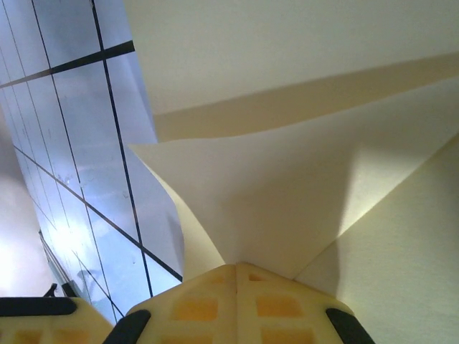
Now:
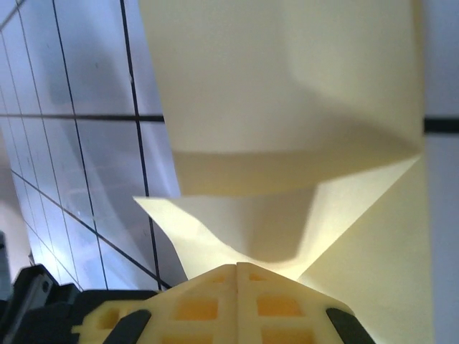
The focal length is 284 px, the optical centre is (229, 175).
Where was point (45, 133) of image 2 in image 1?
[31, 98]
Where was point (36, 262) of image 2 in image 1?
[44, 239]
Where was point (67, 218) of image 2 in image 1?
[61, 189]
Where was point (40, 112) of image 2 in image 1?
[24, 74]
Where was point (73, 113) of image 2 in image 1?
[50, 67]
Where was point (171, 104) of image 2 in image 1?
[138, 25]
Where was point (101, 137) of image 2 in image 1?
[76, 89]
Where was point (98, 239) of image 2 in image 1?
[88, 209]
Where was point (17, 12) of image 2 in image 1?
out of view
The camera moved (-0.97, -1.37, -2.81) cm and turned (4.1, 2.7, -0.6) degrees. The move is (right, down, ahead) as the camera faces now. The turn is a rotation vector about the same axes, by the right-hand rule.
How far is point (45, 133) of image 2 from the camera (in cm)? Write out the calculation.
Match in image 1: (31, 98)
Lens distortion: small
Without the rotation = (31, 98) rotated by (-4.1, -2.7, 0.6) degrees = (15, 115)
Parallax in x = 15 − 45 = -30 px
Pixels from centre = 15 − 229 = -214 px
Depth = (focal length × move right − pixels from centre × move ahead) ÷ parallax = (284 × (-0.97) − (-214) × (-2.81)) ÷ (-30) = (-275.48 − 601.34) ÷ (-30) = -876.82 ÷ (-30) = 29.2 cm
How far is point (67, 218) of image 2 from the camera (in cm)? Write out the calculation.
Match in image 1: (61, 189)
Lens distortion: small
Without the rotation = (61, 189) rotated by (-4.1, -2.7, 0.6) degrees = (41, 208)
Parallax in x = 41 − 67 = -26 px
Pixels from centre = 41 − 229 = -188 px
Depth = (focal length × move right − pixels from centre × move ahead) ÷ parallax = (284 × (-0.97) − (-188) × (-2.81)) ÷ (-26) = (-275.48 − 528.28) ÷ (-26) = -803.76 ÷ (-26) = 30.9 cm
